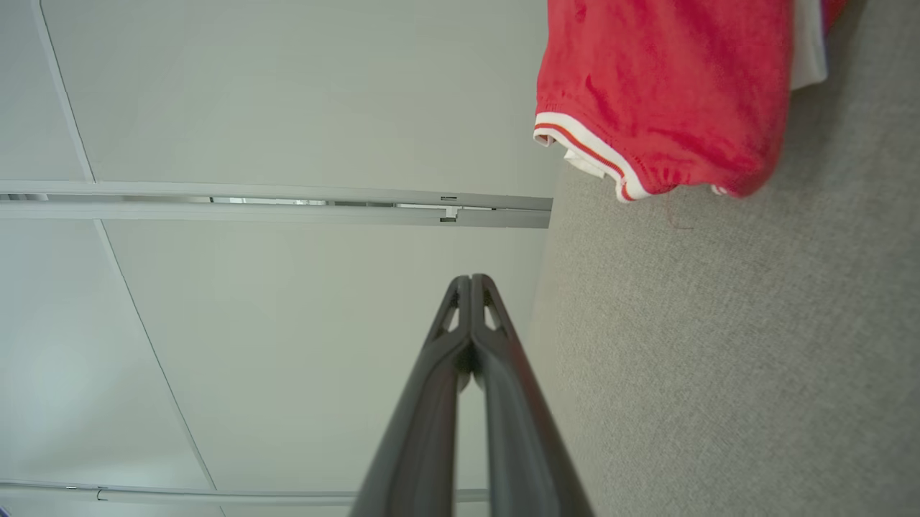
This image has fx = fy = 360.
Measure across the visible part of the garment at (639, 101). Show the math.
Actual size ≈ 10.8 cm
Endpoints: (537, 101), (788, 101)
Size in the image = 788 − 537 = 251 px
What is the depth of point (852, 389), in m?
0.104
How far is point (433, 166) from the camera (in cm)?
44.3
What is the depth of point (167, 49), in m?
0.367
